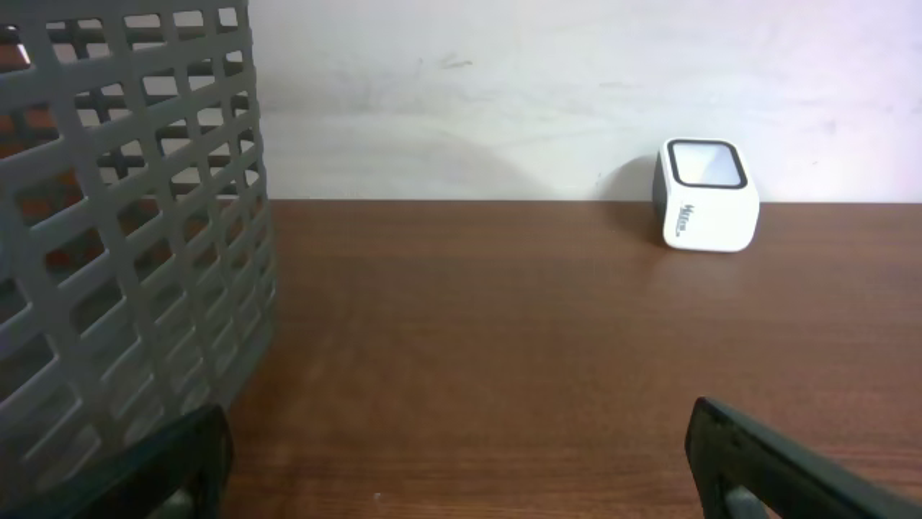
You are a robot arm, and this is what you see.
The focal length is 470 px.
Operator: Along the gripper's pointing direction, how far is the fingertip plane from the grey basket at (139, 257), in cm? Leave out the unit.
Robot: 12.2
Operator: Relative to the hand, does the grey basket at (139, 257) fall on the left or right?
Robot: left
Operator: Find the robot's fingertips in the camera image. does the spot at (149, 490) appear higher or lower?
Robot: lower
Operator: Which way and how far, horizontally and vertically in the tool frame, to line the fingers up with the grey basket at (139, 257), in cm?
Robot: 14.9 left and 2.0 down
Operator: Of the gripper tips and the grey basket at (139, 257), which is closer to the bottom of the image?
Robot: the gripper tips
